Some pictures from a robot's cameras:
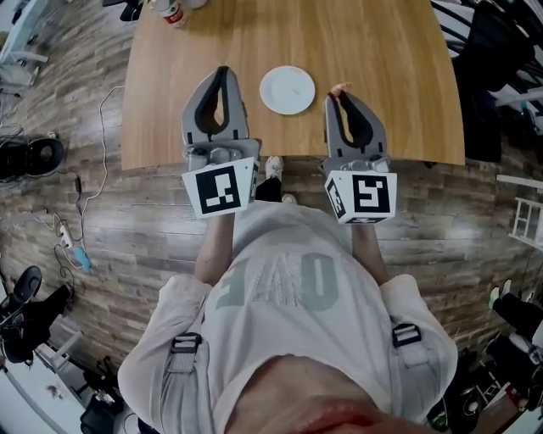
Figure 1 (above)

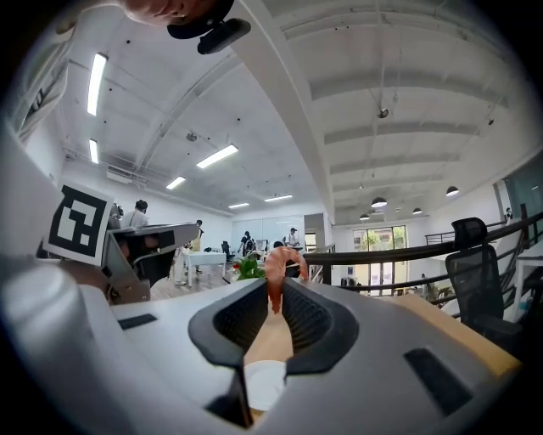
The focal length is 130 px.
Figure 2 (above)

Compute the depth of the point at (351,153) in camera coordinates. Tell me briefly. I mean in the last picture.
Around 3.54 meters.
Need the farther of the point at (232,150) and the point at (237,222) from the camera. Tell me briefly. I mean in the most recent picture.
The farther one is the point at (237,222).
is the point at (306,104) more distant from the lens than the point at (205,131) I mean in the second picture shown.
no
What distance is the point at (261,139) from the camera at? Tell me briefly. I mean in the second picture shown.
Its depth is about 3.21 meters.
